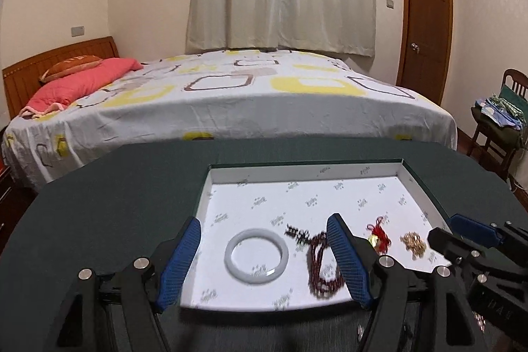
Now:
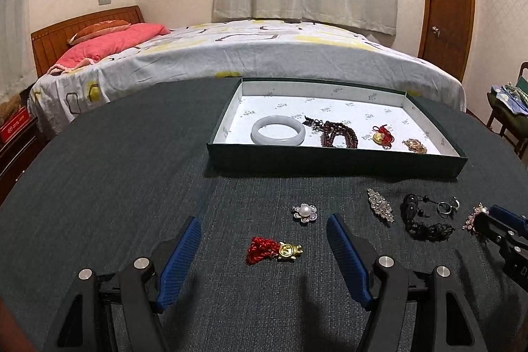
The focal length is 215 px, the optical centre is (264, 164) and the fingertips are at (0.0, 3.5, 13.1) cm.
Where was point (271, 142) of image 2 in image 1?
[250, 282]
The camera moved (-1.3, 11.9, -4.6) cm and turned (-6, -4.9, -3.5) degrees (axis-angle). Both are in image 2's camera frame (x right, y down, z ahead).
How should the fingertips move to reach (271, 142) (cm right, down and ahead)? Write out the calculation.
Match in image 1: (250, 282)
Lens distortion: too large to triangulate
Estimated depth ≈ 25.5 cm
Right of the camera = (x - centre x) × depth / focal length = (271 - 264) × 25.5 / 215 = 0.8 cm
Down from the camera = (y - centre y) × depth / focal length = (142 - 164) × 25.5 / 215 = -2.6 cm
From the fingertips = (right, down, depth) - fingertips = (0.8, -2.6, 25.5) - (0.0, 3.5, 13.1) = (0.8, -6.1, 12.4) cm
Between the fingers? no
